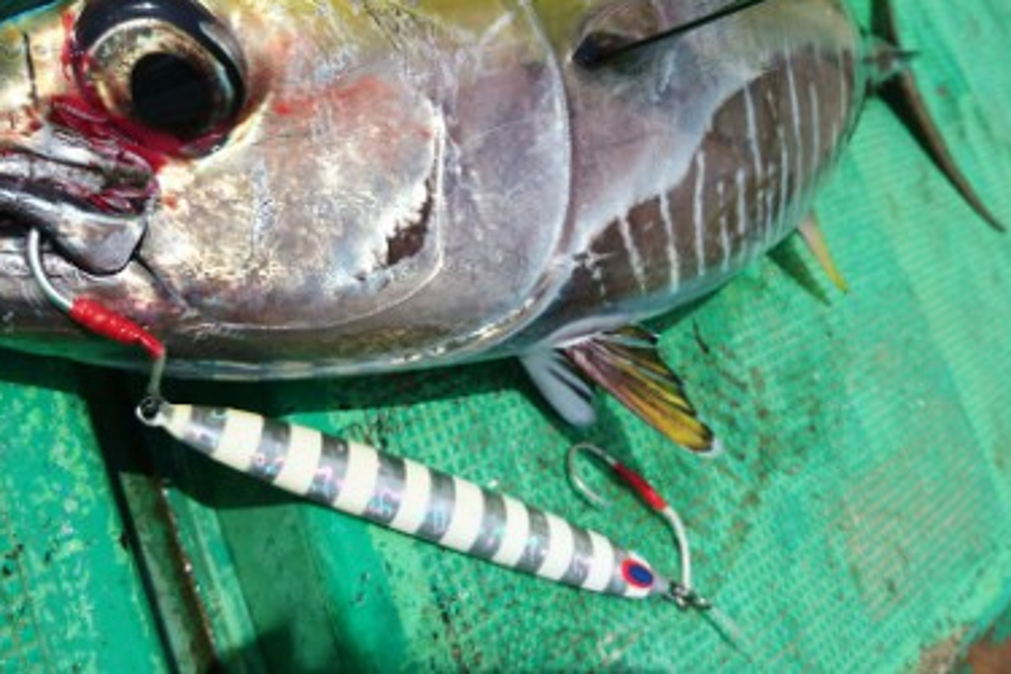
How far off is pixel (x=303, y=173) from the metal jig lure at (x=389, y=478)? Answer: 0.095 metres
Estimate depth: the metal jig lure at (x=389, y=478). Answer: 0.292 metres
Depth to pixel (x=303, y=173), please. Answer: 0.223 metres
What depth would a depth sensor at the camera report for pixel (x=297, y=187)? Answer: 0.223 metres
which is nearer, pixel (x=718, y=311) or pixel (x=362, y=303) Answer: pixel (x=362, y=303)
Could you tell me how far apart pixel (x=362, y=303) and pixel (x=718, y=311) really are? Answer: 0.204 metres
